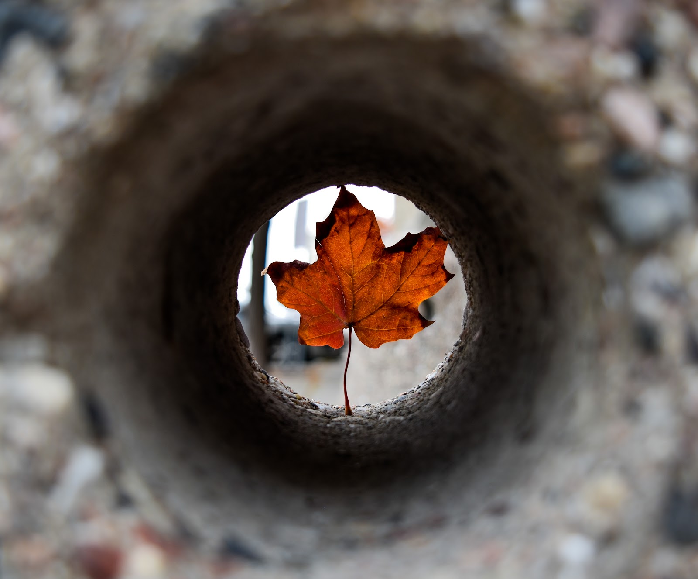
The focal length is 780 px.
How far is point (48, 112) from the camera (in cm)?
13.6
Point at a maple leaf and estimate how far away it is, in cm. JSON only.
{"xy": [360, 280], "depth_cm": 30.8}
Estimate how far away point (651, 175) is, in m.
0.137
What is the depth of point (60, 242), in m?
0.134
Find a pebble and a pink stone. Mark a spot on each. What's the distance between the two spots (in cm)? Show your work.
Pebble: at (76, 476), depth ≈ 13.3 cm
Pink stone: at (631, 117), depth ≈ 13.8 cm
Gap across the image ≈ 11.5 cm
Depth gap = 13.8 − 13.3 = 0.5 cm
Straight-line distance = √(gap across the image² + depth gap²) = √(11.5² + 0.5²) = 11.5 cm
